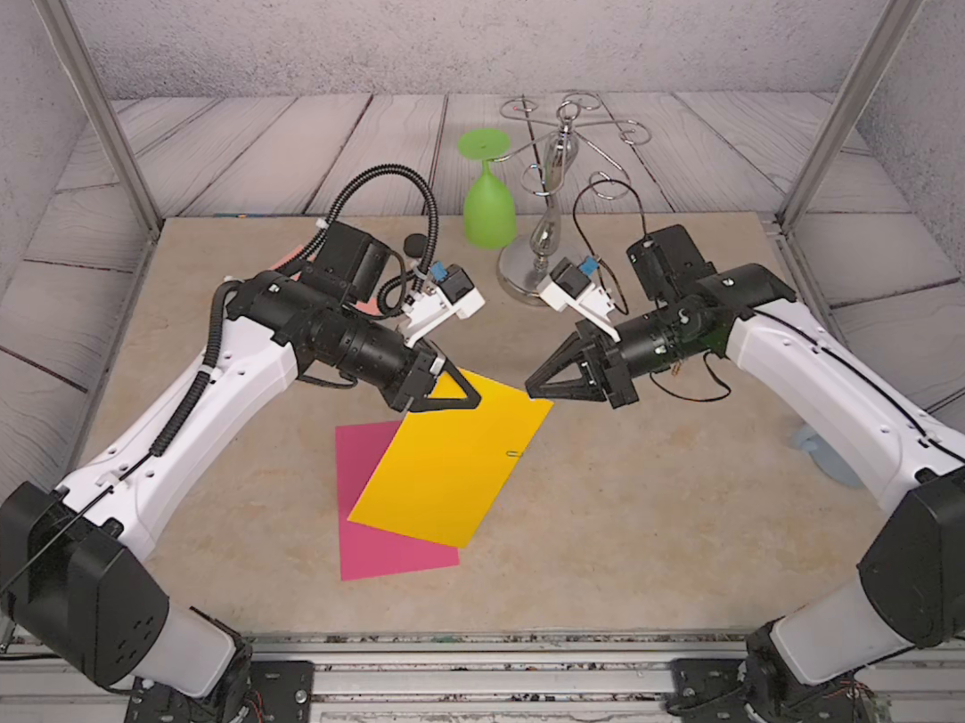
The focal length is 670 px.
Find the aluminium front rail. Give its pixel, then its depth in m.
(488, 699), 0.758 m
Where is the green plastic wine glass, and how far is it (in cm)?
(489, 223), 101.6 cm
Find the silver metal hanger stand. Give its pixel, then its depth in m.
(578, 120), 0.925 m
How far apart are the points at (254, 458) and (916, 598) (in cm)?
75.1
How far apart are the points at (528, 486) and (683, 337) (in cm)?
38.2
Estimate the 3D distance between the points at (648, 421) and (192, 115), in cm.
86.2
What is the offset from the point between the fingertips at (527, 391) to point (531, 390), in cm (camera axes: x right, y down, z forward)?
0.4, -0.2, -0.6
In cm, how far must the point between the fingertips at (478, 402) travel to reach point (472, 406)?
1.0
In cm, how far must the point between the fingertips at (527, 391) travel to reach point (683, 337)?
17.2
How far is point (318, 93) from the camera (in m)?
1.079
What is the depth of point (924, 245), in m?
0.934
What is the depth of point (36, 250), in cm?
91.0
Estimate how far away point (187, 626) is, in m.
0.565
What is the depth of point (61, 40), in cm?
96.8
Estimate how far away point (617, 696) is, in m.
0.758
